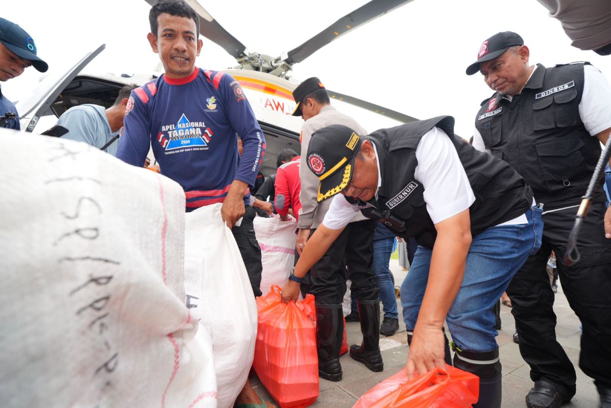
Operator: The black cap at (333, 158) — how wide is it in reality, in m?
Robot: roughly 0.16 m
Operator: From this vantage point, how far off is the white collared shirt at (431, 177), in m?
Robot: Maybe 1.24 m.
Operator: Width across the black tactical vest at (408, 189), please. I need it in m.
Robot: The black tactical vest at (408, 189): about 0.44 m.
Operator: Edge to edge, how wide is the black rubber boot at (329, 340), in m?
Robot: Best guess: 0.12 m.
